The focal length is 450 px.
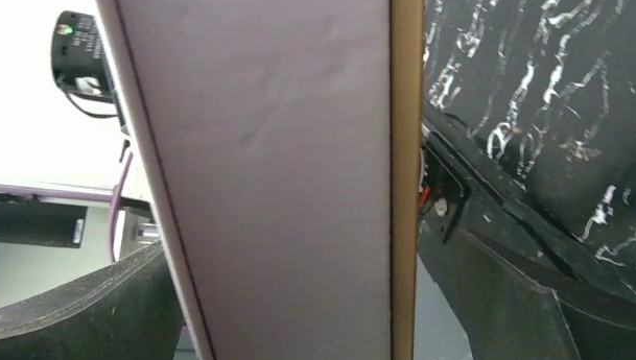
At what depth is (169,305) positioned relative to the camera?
12.8cm

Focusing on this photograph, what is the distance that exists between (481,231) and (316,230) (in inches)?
14.63

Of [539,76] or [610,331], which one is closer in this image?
[610,331]

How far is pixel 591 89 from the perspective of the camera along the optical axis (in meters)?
0.308

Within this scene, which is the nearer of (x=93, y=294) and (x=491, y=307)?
(x=93, y=294)

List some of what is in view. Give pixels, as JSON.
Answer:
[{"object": "plain back cover", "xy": [274, 132]}]

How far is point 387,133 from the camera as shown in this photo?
0.083 m

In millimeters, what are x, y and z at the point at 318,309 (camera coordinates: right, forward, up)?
(0, 95, -27)

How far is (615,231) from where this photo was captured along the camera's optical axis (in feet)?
0.907

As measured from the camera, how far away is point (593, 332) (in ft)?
0.224

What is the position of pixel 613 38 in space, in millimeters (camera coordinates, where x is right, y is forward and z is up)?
(198, 295, 95)

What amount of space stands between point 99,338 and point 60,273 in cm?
357.3

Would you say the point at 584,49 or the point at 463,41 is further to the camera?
the point at 463,41

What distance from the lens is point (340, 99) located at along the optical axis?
0.255 feet

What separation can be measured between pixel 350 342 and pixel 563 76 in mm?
316

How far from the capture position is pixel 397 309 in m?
0.102

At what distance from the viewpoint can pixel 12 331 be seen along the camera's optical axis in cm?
6.7

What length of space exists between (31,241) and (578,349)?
1.074 meters
